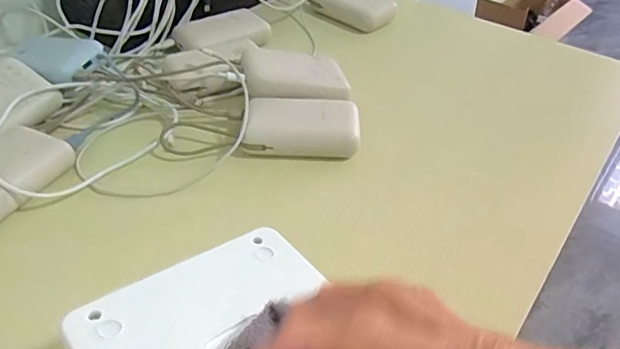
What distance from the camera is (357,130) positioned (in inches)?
17.01

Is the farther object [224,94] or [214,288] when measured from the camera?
[224,94]

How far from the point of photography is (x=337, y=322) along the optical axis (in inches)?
7.90

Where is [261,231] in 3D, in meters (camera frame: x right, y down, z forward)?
(-0.031, 0.036, 0.317)

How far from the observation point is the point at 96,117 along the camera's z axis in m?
0.470

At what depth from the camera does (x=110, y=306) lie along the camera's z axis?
0.833ft

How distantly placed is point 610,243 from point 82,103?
140.3 cm

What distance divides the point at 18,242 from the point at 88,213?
0.049 m

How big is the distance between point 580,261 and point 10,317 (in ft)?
4.489

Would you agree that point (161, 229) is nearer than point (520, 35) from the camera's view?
Yes

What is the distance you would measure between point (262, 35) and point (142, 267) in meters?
0.323

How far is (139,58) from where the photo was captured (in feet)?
1.752

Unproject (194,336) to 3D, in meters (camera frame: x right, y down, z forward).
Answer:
(-0.058, 0.081, 0.249)

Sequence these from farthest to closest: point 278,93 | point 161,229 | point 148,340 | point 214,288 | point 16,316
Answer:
point 278,93 → point 161,229 → point 16,316 → point 214,288 → point 148,340

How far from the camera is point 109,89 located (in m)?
0.472

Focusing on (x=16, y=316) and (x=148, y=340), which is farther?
(x=16, y=316)

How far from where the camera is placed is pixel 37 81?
1.484 feet

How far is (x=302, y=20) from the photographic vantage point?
655 millimetres

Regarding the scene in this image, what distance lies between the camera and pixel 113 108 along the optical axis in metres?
0.487

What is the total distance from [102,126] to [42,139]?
0.065 metres

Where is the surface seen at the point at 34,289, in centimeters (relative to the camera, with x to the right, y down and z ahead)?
(-18.6, 7.8, 33.3)

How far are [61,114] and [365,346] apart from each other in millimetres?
401

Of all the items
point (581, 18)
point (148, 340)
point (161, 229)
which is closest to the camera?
point (148, 340)
